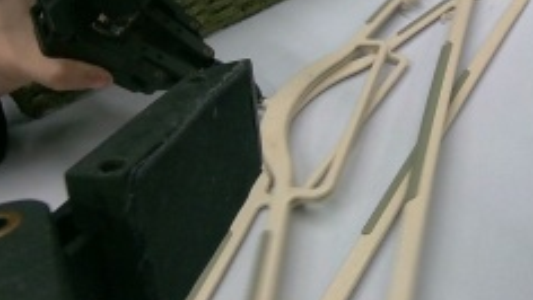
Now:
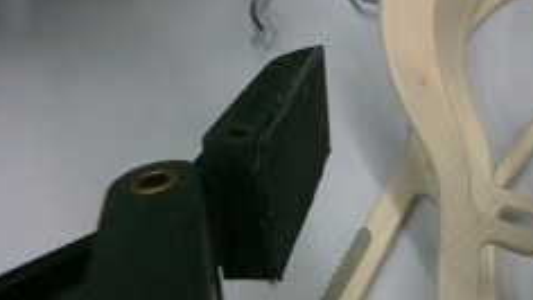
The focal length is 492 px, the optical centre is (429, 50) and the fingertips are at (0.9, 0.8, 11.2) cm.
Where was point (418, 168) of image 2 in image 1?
[261, 192]
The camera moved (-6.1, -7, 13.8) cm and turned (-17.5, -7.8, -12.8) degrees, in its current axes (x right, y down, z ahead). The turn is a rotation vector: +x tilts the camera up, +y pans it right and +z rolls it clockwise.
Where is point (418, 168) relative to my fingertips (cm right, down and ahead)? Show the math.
Match in image 1: (261, 192)
Lens distortion: small
With the camera's turn undone = (261, 192) rotated by (17.5, 7.8, 12.8) degrees = (327, 6)
Parallax in y = 6 - 168 = -162 px
Pixels from centre = 6 - 50 = -44 px
Depth = (focal length * move down - pixels from centre * move ahead) / parallax = (492 * (-7) - (-44) * 13.8) / (-162) = (-3444 - (-607.2)) / (-162) = -2836.8 / (-162) = 17.5 cm
Right of the camera = (x - centre x) * depth / focal length = (418 - 429) * 17.5 / 492 = -0.4 cm
Down from the camera = (y - centre y) * depth / focal length = (168 - 50) * 17.5 / 492 = 4.2 cm
Offset = (right, down, depth) - fingertips = (-0.4, 4.2, 17.5) - (0.9, 0.8, 11.2) = (-1.3, 3.4, 6.3) cm
Is that point where the fingertips would close? no
